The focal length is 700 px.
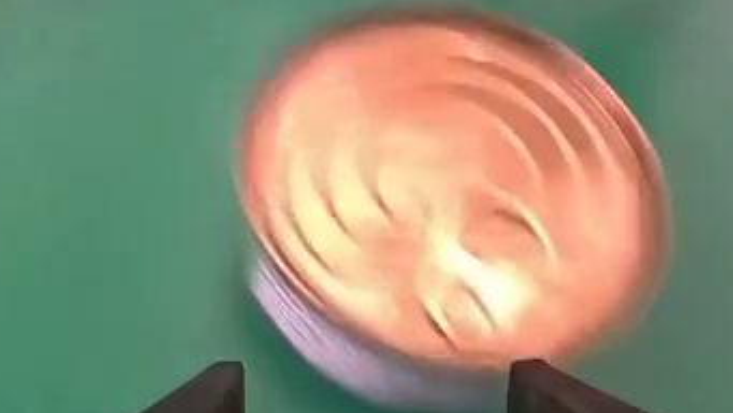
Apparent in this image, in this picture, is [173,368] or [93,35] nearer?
[173,368]

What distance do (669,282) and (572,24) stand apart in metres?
0.084

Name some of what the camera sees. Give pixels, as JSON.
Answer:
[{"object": "can", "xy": [456, 196]}]

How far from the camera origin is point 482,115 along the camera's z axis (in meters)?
0.149

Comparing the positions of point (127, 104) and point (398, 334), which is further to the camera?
point (127, 104)

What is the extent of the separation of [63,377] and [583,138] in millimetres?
118

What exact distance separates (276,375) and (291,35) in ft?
0.314

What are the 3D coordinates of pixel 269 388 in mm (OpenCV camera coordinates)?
(-21, 38, 144)

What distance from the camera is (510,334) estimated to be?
0.128 meters

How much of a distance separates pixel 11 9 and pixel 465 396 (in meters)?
0.152

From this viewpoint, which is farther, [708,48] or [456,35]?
[708,48]

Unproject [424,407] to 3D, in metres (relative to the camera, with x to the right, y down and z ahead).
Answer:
(0.012, 0.043, 0.146)

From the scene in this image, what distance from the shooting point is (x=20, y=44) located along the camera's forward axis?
17.7cm

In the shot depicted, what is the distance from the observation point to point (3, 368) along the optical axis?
0.135 metres

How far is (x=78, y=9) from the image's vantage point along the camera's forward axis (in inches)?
7.34

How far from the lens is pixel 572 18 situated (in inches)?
8.56

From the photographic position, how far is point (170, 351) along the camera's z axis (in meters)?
0.144

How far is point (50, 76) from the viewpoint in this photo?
6.84 inches
